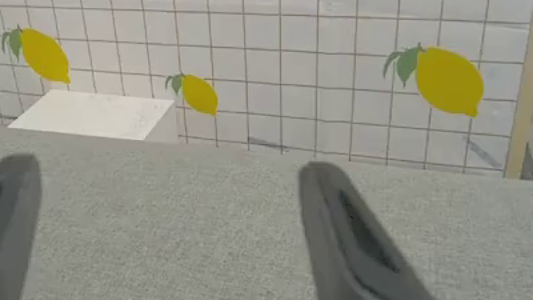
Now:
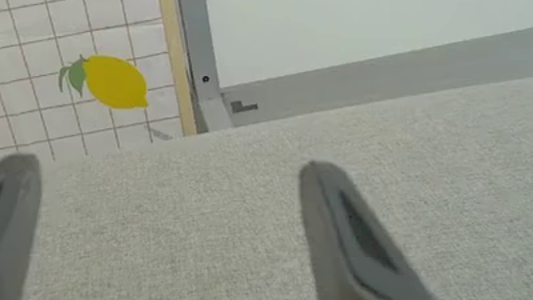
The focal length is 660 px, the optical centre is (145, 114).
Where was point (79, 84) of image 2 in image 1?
[406, 73]
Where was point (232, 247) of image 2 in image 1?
out of view
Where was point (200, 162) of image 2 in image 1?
out of view
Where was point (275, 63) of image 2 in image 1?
out of view
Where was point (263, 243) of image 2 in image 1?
out of view
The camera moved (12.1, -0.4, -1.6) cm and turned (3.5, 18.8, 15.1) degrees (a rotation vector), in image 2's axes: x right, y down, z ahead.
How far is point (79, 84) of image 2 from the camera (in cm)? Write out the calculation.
Same point in image 1: (406, 73)
Lens distortion: small
Corrected for the turn = (406, 73) rotated by (-3.5, -18.8, -15.1) degrees = (166, 80)
Shift in x = 166 - 79 = 87 px
Pixels from centre = 166 - 145 = 21 px
Depth = (focal length * move right - pixels from centre * move ahead) / shift = (660 * 12.1 - 21 * (-1.6)) / 87 = (7986 - (-33.6)) / 87 = 8019.6 / 87 = 92.2 cm
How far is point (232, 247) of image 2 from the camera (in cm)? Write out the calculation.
Same point in image 1: out of view, so can't triangulate
Estimated depth ≈ 30.2 cm
